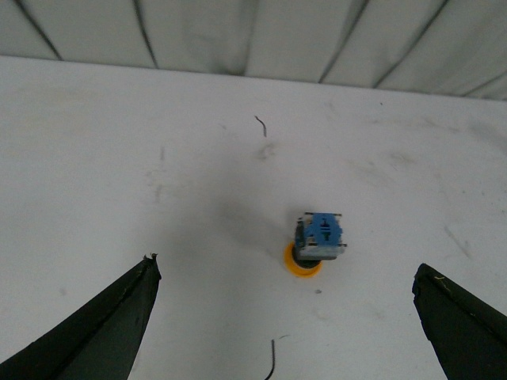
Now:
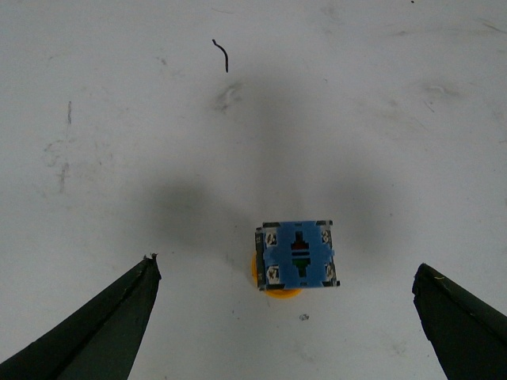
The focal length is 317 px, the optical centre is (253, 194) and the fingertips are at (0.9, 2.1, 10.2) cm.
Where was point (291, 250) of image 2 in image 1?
[320, 227]
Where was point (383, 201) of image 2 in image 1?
[367, 222]
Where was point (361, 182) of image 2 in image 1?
[353, 209]
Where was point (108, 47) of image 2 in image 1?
[187, 115]
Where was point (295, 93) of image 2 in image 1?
[309, 153]
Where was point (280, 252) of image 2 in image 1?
[315, 228]
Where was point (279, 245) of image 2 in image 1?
[314, 224]
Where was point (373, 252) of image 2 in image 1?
[362, 254]
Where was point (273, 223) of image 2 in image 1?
[309, 213]
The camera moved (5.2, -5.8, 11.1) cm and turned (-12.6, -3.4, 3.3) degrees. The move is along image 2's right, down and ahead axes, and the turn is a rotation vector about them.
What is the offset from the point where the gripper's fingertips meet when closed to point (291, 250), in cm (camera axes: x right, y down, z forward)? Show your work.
Same point in image 1: (320, 227)
Lens distortion: small
With the camera's turn undone = (320, 227) rotated by (12.6, 3.4, -3.3) degrees = (340, 152)
Disparity in y = 152 - 250 = -98 px
Pixels from centre = 152 - 194 = -42 px
Depth = (focal length × move down - pixels from centre × move ahead) / disparity = (317 × (-5.8) - (-42) × 11.1) / (-98) = (-1838.6 - (-466.2)) / (-98) = -1372.4 / (-98) = 14.0 cm
Right of the camera = (x - centre x) × depth / focal length = (291 - 253) × 14.0 / 317 = 1.7 cm
Down from the camera = (y - centre y) × depth / focal length = (250 - 194) × 14.0 / 317 = 2.5 cm
From the fingertips = (right, down, depth) - fingertips = (1.7, 2.5, 14.0) - (0.9, 2.1, 10.2) = (0.8, 0.4, 3.8) cm
Between the fingers? no
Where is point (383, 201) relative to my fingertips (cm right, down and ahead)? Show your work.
Same point in image 1: (367, 222)
Lens distortion: small
With the camera's turn undone = (367, 222) rotated by (12.6, 3.4, -3.3) degrees = (389, 144)
Disparity in y = 144 - 201 = -57 px
Pixels from centre = 144 - 194 = -50 px
Depth = (focal length × move down - pixels from centre × move ahead) / disparity = (317 × (-5.8) - (-50) × 11.1) / (-57) = (-1838.6 - (-555)) / (-57) = -1283.6 / (-57) = 22.5 cm
Right of the camera = (x - centre x) × depth / focal length = (383 - 253) × 22.5 / 317 = 9.2 cm
Down from the camera = (y - centre y) × depth / focal length = (201 - 194) × 22.5 / 317 = 0.5 cm
From the fingertips = (right, down, depth) - fingertips = (9.2, 0.5, 22.5) - (0.9, 2.1, 10.2) = (8.3, -1.6, 12.3) cm
Between the fingers? no
